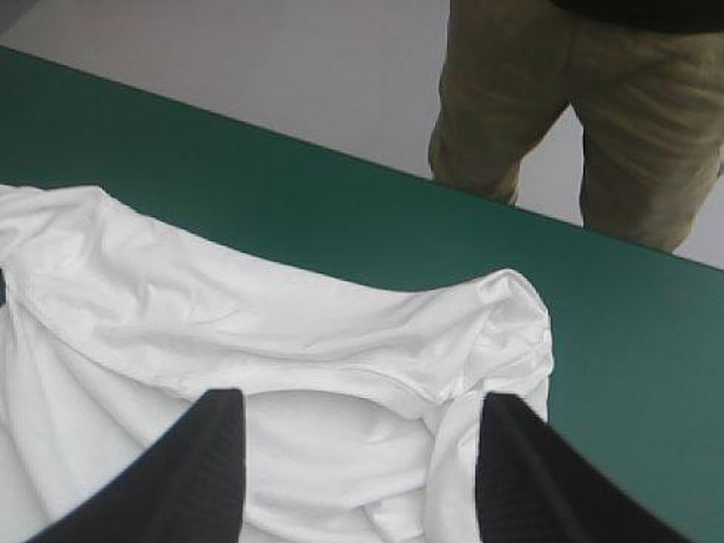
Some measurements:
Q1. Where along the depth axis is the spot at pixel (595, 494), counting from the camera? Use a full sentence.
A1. The spot at pixel (595, 494) appears at a camera distance of 0.088 meters.

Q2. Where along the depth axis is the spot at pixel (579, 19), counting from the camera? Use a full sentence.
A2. The spot at pixel (579, 19) appears at a camera distance of 0.715 meters.

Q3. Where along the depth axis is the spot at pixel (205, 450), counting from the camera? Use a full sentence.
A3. The spot at pixel (205, 450) appears at a camera distance of 0.095 meters.

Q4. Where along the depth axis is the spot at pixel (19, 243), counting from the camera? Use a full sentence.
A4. The spot at pixel (19, 243) appears at a camera distance of 0.640 meters.

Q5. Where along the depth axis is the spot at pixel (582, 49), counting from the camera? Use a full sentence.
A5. The spot at pixel (582, 49) appears at a camera distance of 0.740 meters.

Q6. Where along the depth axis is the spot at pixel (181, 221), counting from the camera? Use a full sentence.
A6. The spot at pixel (181, 221) appears at a camera distance of 0.674 meters.

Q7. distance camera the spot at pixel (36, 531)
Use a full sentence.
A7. Measured from the camera, the spot at pixel (36, 531) is 0.512 meters away.

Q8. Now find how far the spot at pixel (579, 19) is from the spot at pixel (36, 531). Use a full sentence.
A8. The spot at pixel (36, 531) and the spot at pixel (579, 19) are 0.643 meters apart.

